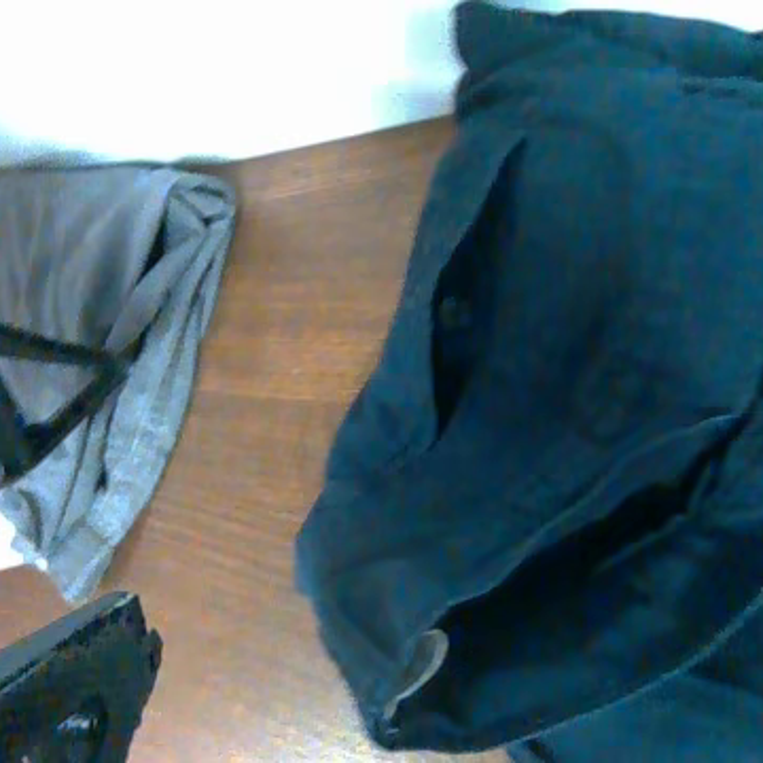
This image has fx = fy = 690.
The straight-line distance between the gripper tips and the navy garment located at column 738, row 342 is 13.5 centimeters.
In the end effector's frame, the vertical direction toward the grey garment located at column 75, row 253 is down.
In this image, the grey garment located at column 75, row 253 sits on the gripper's left.
